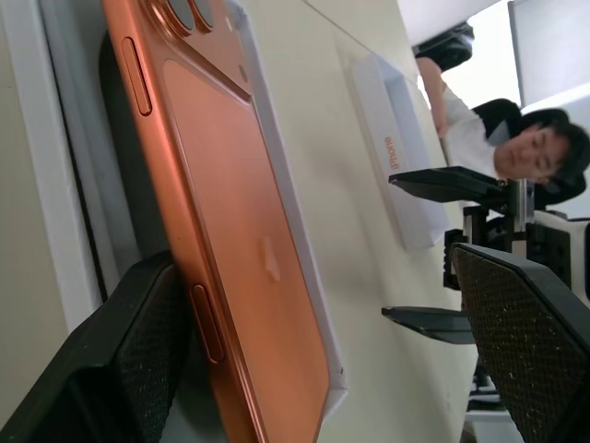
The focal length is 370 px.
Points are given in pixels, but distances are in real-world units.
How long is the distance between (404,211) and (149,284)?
0.309m

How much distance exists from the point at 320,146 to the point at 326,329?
5.11 inches

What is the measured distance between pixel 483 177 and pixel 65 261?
0.652ft

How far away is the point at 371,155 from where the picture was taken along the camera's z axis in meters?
0.327

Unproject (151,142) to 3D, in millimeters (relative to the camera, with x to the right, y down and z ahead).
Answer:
(-32, -18, 81)

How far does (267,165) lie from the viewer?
14.6cm

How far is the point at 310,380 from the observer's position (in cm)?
12.5

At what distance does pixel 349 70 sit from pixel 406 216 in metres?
0.148

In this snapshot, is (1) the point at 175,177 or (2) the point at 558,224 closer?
(1) the point at 175,177

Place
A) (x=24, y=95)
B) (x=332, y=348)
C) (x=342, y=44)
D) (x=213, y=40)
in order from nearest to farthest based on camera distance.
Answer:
(x=24, y=95)
(x=213, y=40)
(x=332, y=348)
(x=342, y=44)

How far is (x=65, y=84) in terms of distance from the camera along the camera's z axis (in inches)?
3.87

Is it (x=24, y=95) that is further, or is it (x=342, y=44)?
(x=342, y=44)

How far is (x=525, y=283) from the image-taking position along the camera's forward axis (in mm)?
68

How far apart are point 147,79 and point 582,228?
0.694ft

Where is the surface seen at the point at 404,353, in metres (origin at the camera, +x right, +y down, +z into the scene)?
(0.084, 0.098, 0.274)

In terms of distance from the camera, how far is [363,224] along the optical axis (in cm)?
27.2

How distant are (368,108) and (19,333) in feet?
1.063

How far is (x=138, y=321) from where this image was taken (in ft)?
0.202

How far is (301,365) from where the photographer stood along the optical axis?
0.122 meters

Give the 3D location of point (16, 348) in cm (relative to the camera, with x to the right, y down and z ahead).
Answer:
(-6.1, 2.7, 7.8)

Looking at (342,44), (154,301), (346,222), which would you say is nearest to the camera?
(154,301)

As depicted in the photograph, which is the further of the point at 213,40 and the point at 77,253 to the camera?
the point at 213,40

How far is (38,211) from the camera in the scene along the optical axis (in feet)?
0.287
